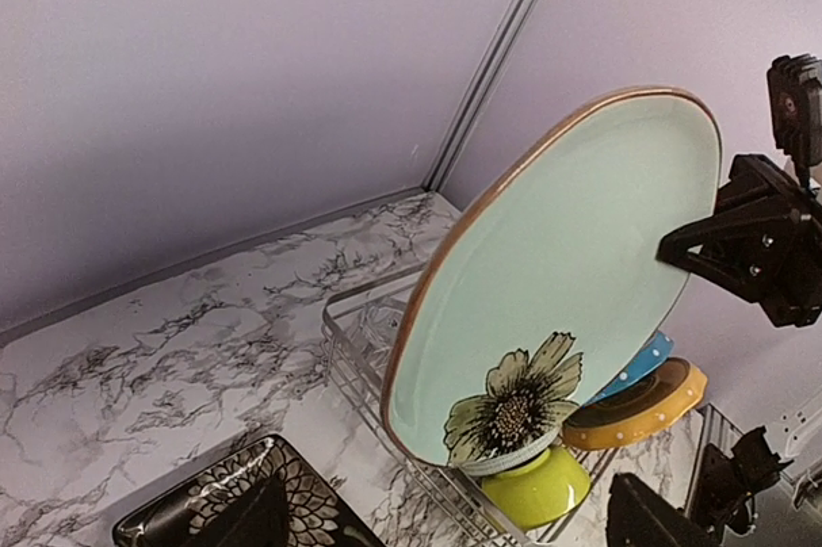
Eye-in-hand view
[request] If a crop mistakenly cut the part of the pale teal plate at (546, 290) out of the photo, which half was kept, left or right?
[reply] Left.
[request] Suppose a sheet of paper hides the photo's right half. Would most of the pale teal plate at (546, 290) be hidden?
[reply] Yes.
